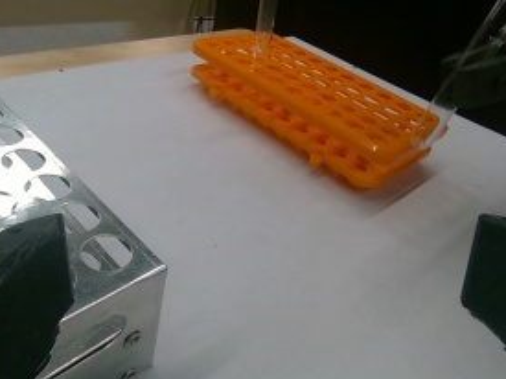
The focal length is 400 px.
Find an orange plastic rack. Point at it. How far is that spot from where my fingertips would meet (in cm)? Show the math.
Where the fingertips would meet: at (259, 227), depth ≈ 11.2 cm
Orange plastic rack: at (337, 116), depth ≈ 34.8 cm
Forward = object depth - fingertip depth = 34.8 - 11.2 = 23.6 cm
Right of the fingertips ≈ 8.9 cm
Down from the fingertips ≈ -9.3 cm
Straight-line distance = √(forward² + right² + down²) = √(23.6² + 8.9² + (-9.3)²) = 26.9 cm
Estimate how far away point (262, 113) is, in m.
0.382
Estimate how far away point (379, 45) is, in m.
1.147
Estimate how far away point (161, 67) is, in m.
0.472
